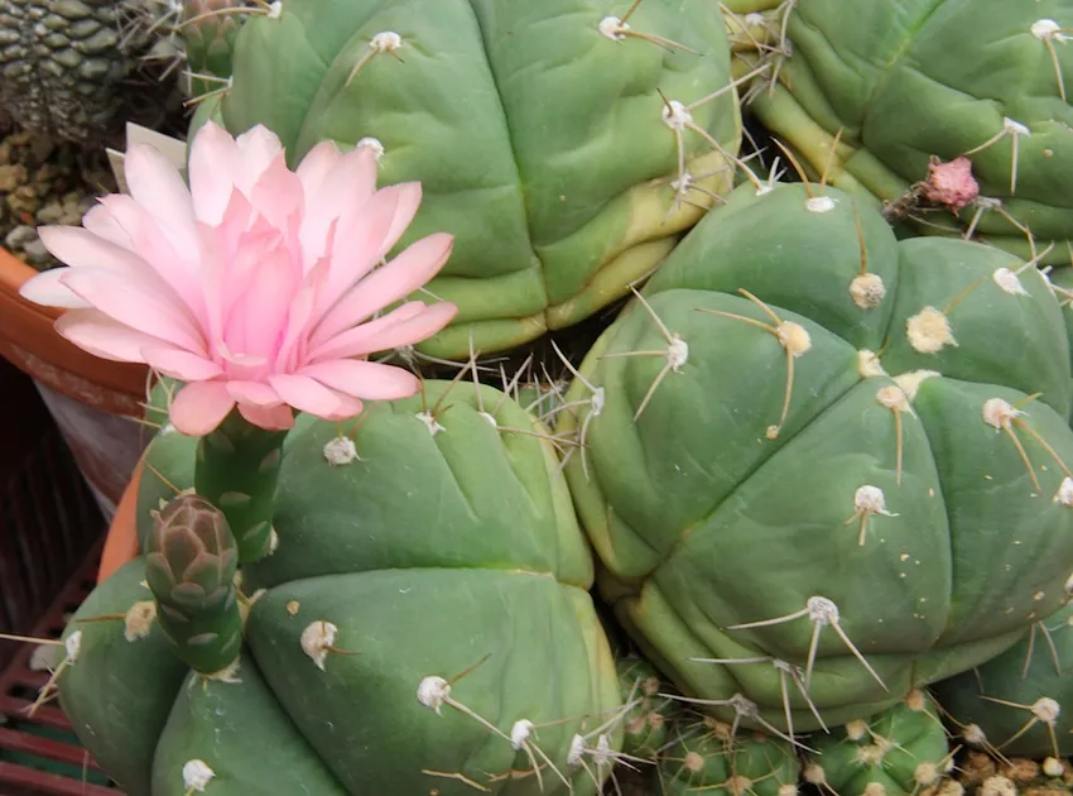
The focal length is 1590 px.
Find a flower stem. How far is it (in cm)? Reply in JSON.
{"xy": [241, 480], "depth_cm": 24.1}
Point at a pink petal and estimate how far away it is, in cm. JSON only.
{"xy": [388, 335], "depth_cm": 22.5}
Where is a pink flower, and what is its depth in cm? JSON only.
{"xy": [249, 278], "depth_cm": 21.6}
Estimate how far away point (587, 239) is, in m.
0.317
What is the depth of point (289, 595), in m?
0.270
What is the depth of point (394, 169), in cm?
30.1
